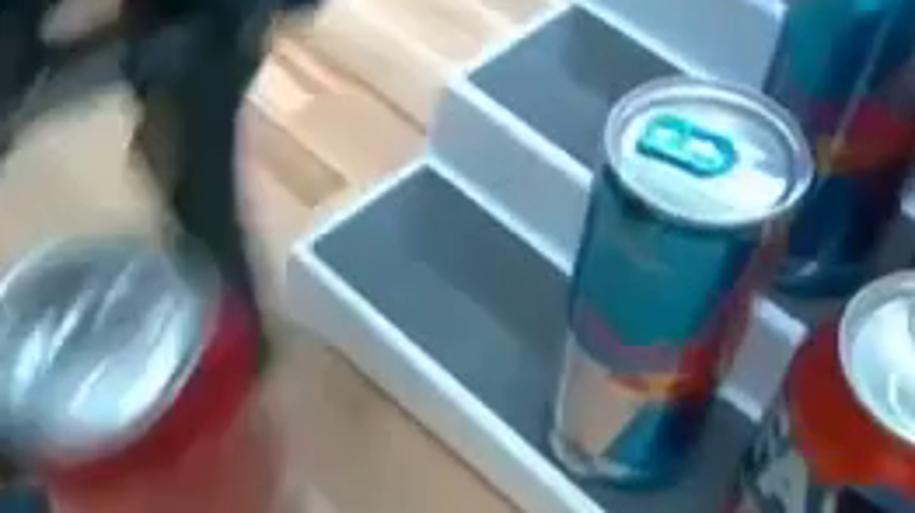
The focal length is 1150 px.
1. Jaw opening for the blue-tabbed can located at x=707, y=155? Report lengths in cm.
4.7
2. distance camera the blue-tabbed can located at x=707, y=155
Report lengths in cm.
28.5
